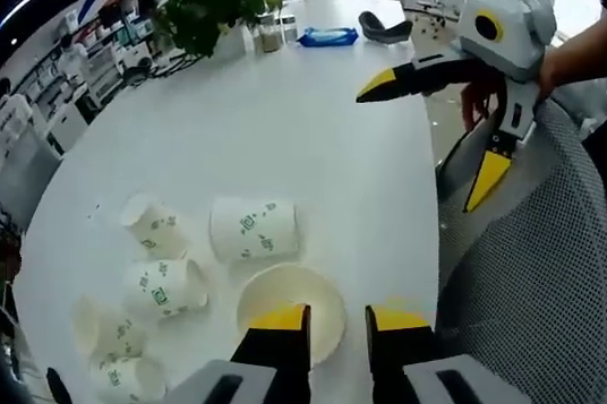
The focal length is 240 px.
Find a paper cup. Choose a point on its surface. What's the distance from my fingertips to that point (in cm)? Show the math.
Where the fingertips would meet: at (332, 285), depth ≈ 12.4 cm
Paper cup: at (247, 230), depth ≈ 20.8 cm
Ahead = object depth - fingertip depth = 20.8 - 12.4 = 8.4 cm
Right of the fingertips ≈ -8.0 cm
Down from the fingertips ≈ -1.6 cm
Total distance = sqrt(ahead^2 + right^2 + down^2) = sqrt(8.4^2 + (-8.0)^2 + (-1.6)^2) = 11.7 cm
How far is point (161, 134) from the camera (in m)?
0.411
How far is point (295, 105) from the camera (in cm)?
42.4
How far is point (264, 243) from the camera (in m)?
0.211
